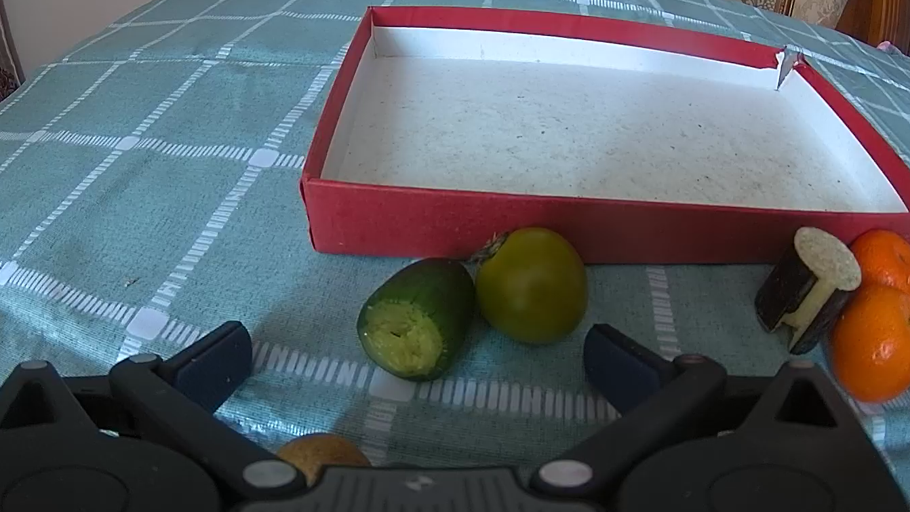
1. Can you estimate how wide the green round fruit actually is?
A) 1.3 inches B) 2.2 inches
A
2. How far away from the viewer does the green checked cloth sit?
A) 40.7 inches B) 19.4 inches C) 85.0 inches D) 9.3 inches
D
3. In this picture, how far from the camera is the green round fruit?
A) 2.7 inches B) 5.5 inches
B
